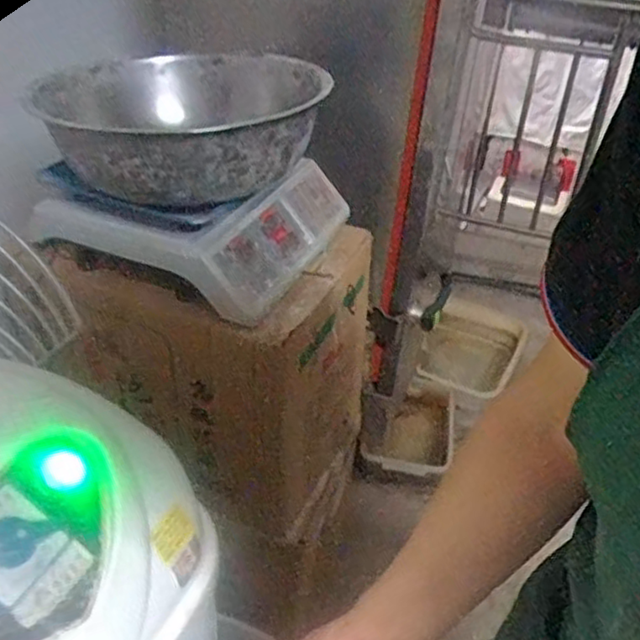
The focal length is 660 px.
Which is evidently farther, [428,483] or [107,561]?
[428,483]

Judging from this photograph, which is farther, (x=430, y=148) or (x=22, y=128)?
(x=430, y=148)

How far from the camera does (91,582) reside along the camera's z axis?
0.44 m

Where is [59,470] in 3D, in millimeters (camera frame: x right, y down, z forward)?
(-176, 102, 446)

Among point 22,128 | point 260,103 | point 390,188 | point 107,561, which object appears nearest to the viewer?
point 107,561

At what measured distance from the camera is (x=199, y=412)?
83.1 centimetres

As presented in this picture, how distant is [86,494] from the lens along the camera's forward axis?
0.45 m

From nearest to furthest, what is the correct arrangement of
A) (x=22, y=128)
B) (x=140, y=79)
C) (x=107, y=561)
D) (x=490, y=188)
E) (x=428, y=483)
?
(x=107, y=561), (x=22, y=128), (x=140, y=79), (x=428, y=483), (x=490, y=188)

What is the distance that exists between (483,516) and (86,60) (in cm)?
56.6

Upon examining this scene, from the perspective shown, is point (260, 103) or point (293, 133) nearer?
point (293, 133)

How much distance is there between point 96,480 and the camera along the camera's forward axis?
1.512 feet

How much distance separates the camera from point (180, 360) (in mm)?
788

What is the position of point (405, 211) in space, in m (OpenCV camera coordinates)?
(0.134, -0.171, 1.041)

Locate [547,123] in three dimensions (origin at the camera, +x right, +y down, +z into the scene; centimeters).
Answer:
(86.4, -74.9, 251.4)

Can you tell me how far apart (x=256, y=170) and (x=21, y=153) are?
237 millimetres

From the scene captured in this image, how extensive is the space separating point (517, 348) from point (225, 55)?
42.54 inches

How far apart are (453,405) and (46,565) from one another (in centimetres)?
116.2

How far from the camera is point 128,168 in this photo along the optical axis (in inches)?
24.99

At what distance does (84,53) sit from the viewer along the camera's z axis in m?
0.64

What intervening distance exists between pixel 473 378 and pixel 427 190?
72.7cm

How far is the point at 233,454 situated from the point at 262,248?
29.2 cm

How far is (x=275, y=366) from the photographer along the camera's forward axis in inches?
30.90

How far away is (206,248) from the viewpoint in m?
0.72
